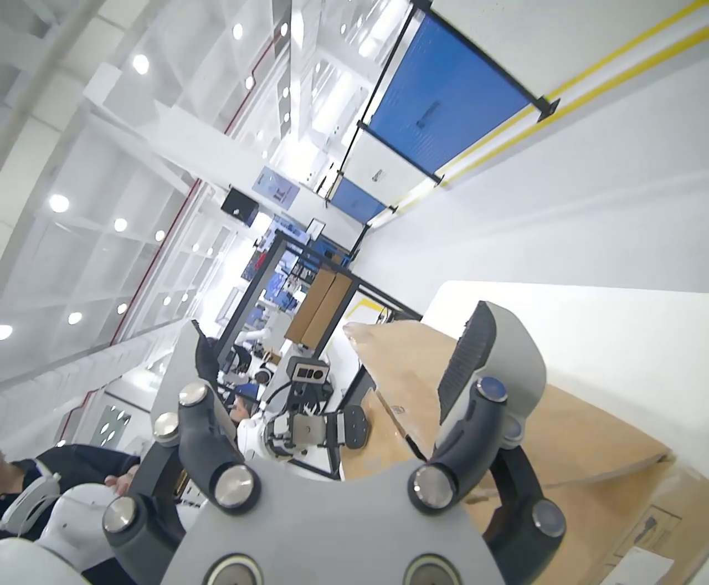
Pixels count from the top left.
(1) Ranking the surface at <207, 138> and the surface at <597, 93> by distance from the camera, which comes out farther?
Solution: surface at <207, 138>
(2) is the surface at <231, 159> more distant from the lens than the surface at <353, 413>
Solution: yep
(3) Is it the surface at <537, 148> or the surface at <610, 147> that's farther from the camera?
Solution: surface at <537, 148>
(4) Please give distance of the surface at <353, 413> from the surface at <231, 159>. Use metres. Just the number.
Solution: 3.92
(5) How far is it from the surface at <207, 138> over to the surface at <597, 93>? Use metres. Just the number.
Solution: 3.85
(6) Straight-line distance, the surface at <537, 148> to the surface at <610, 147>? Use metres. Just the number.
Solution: 0.57
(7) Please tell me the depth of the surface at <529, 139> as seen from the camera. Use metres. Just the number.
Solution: 1.78
